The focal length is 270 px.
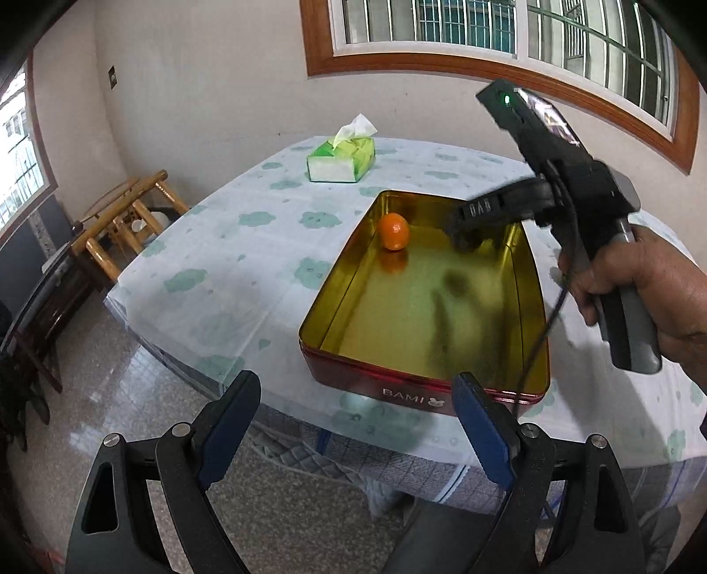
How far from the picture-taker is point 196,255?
0.344m

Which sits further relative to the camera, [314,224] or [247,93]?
[247,93]

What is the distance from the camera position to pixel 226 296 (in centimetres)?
28.1

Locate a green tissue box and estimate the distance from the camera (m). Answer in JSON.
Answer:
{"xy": [342, 159], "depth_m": 0.429}

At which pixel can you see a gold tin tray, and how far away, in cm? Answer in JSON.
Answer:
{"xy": [525, 309], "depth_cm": 21.9}

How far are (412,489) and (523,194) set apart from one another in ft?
0.703

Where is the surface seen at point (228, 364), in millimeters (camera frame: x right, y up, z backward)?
(-114, -59, -221)

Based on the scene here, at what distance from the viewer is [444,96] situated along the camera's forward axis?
26.28 inches

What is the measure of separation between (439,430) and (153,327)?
31.4 centimetres

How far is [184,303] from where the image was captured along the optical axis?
0.913 ft

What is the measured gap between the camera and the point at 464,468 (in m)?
0.154

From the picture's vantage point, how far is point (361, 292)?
270 mm

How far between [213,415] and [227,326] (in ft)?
0.645

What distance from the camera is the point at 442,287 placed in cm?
26.8

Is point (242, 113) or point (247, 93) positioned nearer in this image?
point (247, 93)

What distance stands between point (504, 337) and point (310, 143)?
0.719 metres

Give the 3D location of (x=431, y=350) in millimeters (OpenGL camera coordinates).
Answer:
(64, -43, -220)

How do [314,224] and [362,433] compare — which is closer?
[362,433]

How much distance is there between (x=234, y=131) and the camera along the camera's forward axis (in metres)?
1.062
